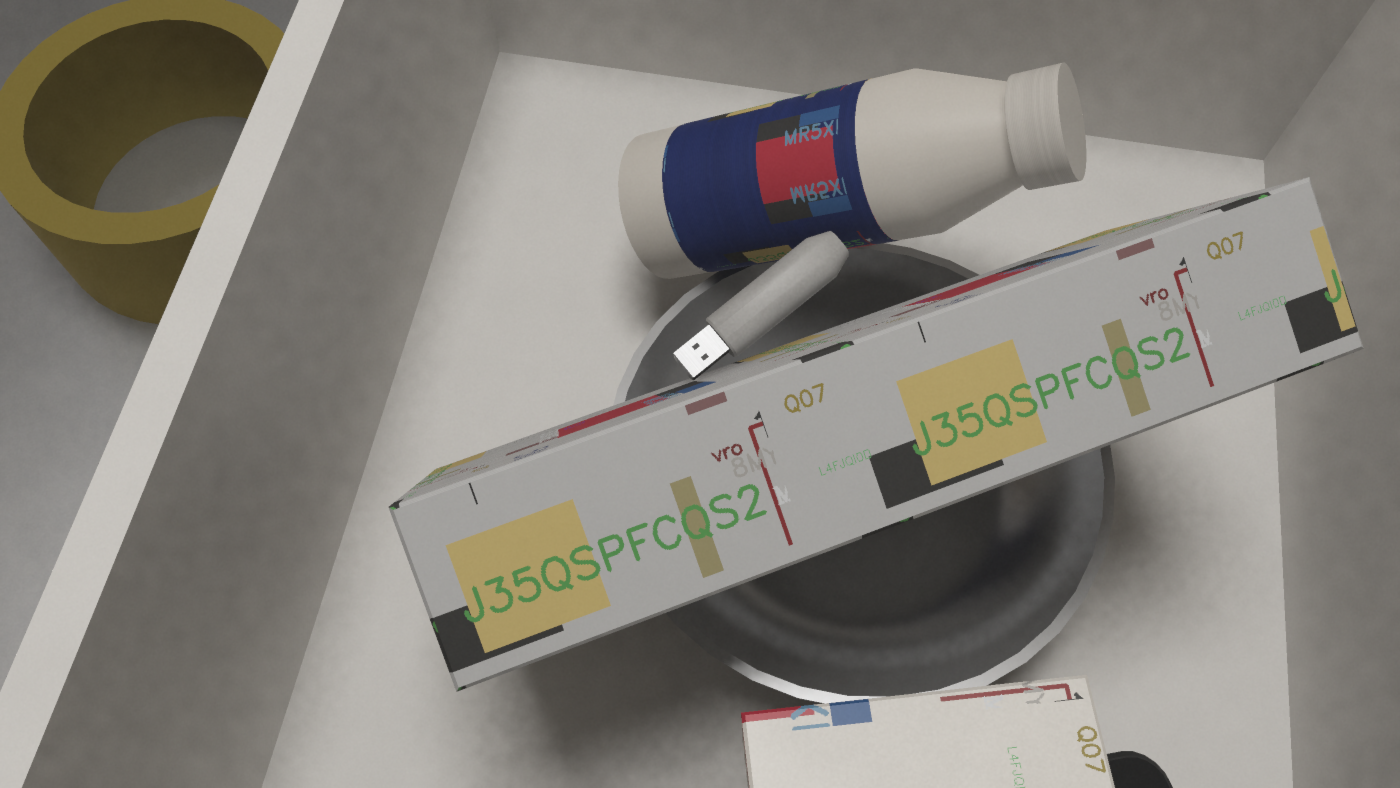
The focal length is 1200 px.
**What's the bottle's width? Reply in plain English.**
That'd be about 4.3 cm.

**What's the span of the bottle along its longest direction? Reply in plain English.**
I'd say 12.8 cm.

**Please estimate how far the plug at pixel 764,303 lies from the box at pixel 867,426. Reply in plain English.**
Best guess: 7.4 cm.

